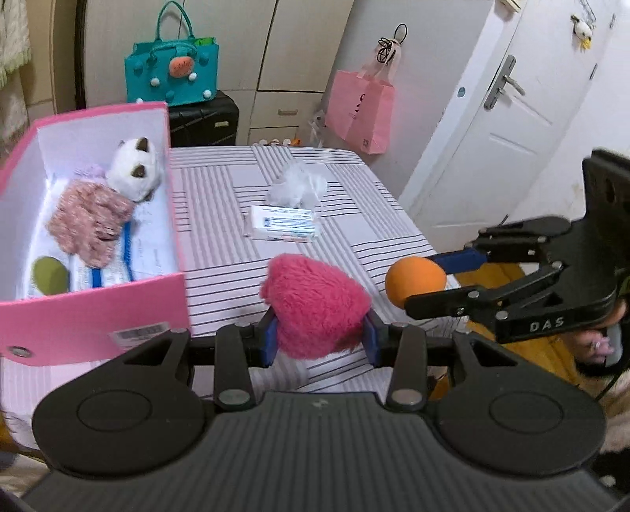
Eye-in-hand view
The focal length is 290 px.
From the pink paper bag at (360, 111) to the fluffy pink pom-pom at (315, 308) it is 101.8 cm.
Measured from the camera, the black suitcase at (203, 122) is 85.8 cm away.
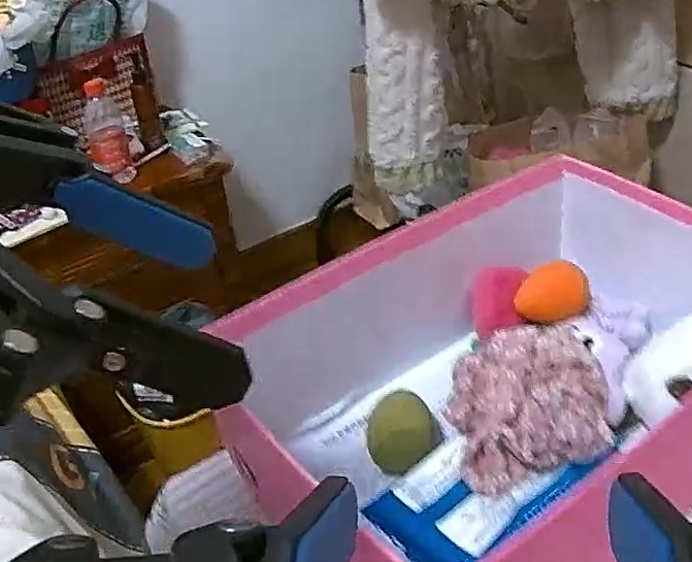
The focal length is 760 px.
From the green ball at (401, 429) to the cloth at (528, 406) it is 8.3 cm.
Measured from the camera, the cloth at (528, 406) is 37.8 cm away.
